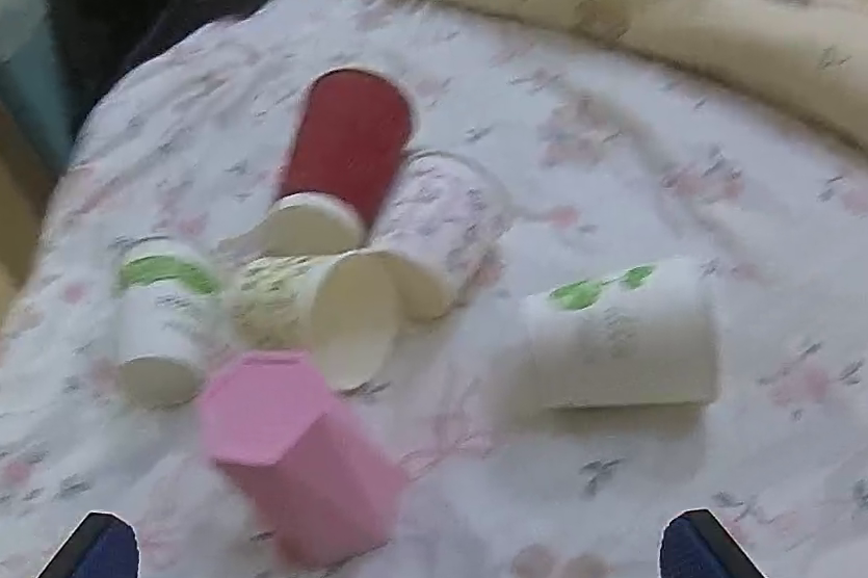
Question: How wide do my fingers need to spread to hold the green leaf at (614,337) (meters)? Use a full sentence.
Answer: The physical width of the green leaf at (614,337) comes out to 0.06 meters.

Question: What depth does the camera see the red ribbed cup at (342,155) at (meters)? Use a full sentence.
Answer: The estimated depth of the red ribbed cup at (342,155) from the camera is 0.40 meters.

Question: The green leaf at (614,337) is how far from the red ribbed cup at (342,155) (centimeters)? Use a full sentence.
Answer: The red ribbed cup at (342,155) and the green leaf at (614,337) sit about 22 centimeters from each other.

